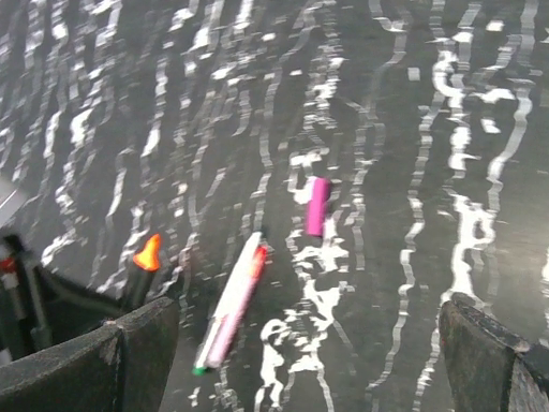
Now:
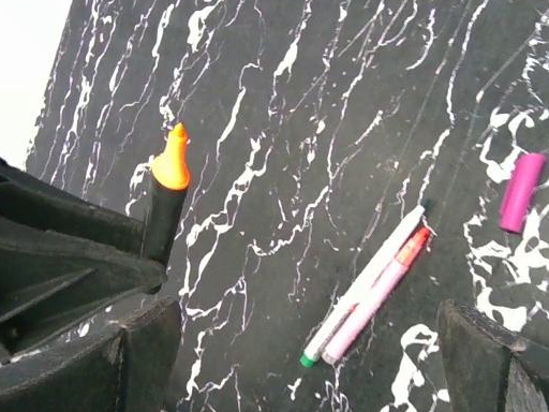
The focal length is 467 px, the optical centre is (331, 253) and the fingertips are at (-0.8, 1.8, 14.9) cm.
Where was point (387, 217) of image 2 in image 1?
[239, 245]
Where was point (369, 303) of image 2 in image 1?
[235, 312]
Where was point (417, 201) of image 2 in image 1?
[254, 228]
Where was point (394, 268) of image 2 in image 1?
[247, 282]
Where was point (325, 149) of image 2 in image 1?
[188, 205]
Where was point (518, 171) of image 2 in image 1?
[313, 192]
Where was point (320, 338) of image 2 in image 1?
[205, 350]
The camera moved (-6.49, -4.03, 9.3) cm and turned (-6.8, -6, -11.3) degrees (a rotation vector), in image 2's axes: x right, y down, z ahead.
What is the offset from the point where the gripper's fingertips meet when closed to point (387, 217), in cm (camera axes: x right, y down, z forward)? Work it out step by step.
In image 1: (239, 245)
Lens distortion: small
Corrected for the turn = (239, 245) rotated by (6.8, 6, 11.3) degrees = (297, 177)
Disparity in x = 297 − 387 = -90 px
Pixels from centre = 297 − 331 = -34 px
Depth = (focal length × move right − pixels from centre × move ahead) ÷ disparity = (467 × (-6.49) − (-34) × 9.3) ÷ (-90) = (-3030.83 − (-316.2)) ÷ (-90) = -2714.63 ÷ (-90) = 30.2 cm
Right of the camera = (x − centre x) × depth ÷ focal length = (387 − 331) × 30.2 ÷ 467 = 3.6 cm
Down from the camera = (y − centre y) × depth ÷ focal length = (217 − 253) × 30.2 ÷ 467 = -2.3 cm
Offset = (right, down, depth) − fingertips = (3.6, -2.3, 30.2) − (-0.8, 1.8, 14.9) = (4.4, -4.1, 15.3) cm
Between the fingers? no
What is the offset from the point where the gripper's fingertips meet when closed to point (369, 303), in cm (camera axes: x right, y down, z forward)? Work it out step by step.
In image 1: (235, 312)
Lens distortion: small
Corrected for the turn = (235, 312) rotated by (6.8, 6, 11.3) degrees = (281, 241)
Disparity in x = 281 − 369 = -88 px
Pixels from centre = 281 − 331 = -50 px
Depth = (focal length × move right − pixels from centre × move ahead) ÷ disparity = (467 × (-6.49) − (-50) × 9.3) ÷ (-88) = (-3030.83 − (-465)) ÷ (-88) = -2565.83 ÷ (-88) = 29.2 cm
Right of the camera = (x − centre x) × depth ÷ focal length = (369 − 331) × 29.2 ÷ 467 = 2.4 cm
Down from the camera = (y − centre y) × depth ÷ focal length = (303 − 253) × 29.2 ÷ 467 = 3.1 cm
Offset = (right, down, depth) − fingertips = (2.4, 3.1, 29.2) − (-0.8, 1.8, 14.9) = (3.2, 1.3, 14.3) cm
Between the fingers? no
